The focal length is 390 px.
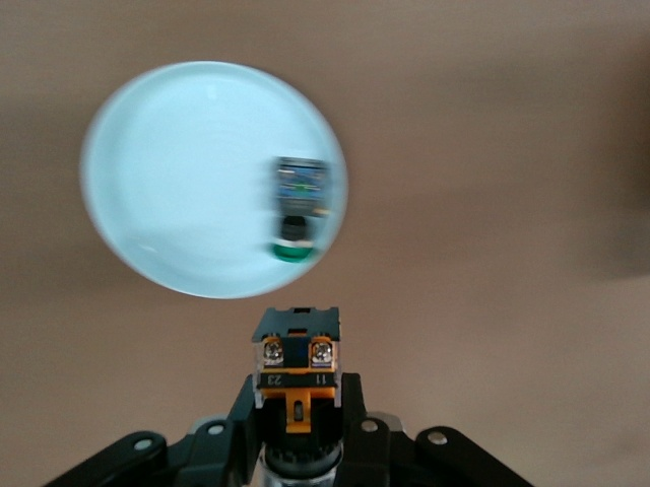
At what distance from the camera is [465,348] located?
43.5 centimetres

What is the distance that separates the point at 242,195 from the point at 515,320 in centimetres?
32.1

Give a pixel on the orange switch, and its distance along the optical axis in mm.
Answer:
(297,377), 126 mm

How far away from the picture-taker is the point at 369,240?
354 mm

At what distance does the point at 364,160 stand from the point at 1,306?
0.320 meters

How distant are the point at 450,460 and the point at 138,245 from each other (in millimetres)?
283

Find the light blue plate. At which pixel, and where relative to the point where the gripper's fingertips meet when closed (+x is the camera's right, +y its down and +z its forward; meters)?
(183,171), offset (-0.098, -0.119, 0.130)

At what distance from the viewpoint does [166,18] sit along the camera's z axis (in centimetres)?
25.4

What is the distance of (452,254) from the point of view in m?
0.376

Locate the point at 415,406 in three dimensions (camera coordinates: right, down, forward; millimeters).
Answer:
(103, 187, 462)

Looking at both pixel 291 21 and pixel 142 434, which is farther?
pixel 291 21

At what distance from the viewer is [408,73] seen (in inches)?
11.64

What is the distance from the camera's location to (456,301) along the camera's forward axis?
40.3 centimetres

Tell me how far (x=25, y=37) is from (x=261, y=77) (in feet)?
0.481

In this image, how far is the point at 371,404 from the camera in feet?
1.471

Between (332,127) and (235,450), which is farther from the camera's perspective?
(332,127)

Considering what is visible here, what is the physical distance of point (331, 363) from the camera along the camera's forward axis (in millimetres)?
127

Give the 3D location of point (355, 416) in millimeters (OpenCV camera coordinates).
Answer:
(9, 54, 126)
